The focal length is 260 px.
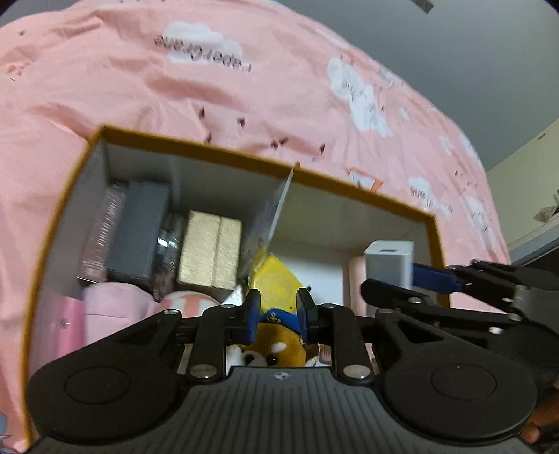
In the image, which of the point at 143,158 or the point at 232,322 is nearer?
the point at 232,322

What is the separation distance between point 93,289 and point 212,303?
8.1 cm

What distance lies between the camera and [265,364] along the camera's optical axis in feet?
0.55

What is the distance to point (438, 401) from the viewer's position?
42 mm

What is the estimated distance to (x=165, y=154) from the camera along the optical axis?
0.530 feet

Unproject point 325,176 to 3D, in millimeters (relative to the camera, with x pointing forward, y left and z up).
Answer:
(185, -32, 41)

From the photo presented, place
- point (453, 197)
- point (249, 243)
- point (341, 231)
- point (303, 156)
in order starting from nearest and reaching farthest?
point (249, 243)
point (341, 231)
point (303, 156)
point (453, 197)

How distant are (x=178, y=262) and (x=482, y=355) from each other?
186mm

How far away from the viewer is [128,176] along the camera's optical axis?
178 mm

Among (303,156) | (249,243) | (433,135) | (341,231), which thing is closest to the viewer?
(249,243)

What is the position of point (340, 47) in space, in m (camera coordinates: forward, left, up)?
(0.661, -0.188, 0.593)

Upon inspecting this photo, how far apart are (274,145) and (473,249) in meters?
0.59

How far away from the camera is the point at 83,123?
0.17 meters

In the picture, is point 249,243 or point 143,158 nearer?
point 143,158

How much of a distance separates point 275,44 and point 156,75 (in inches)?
10.04

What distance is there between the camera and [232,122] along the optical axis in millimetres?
261

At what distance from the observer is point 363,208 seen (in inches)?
8.56

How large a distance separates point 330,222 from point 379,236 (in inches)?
2.48

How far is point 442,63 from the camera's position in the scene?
1330 mm

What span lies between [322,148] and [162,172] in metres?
0.25

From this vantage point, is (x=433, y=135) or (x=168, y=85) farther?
(x=433, y=135)

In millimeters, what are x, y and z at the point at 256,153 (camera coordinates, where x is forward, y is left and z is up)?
(269, 27, 86)

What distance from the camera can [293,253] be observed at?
0.907 ft
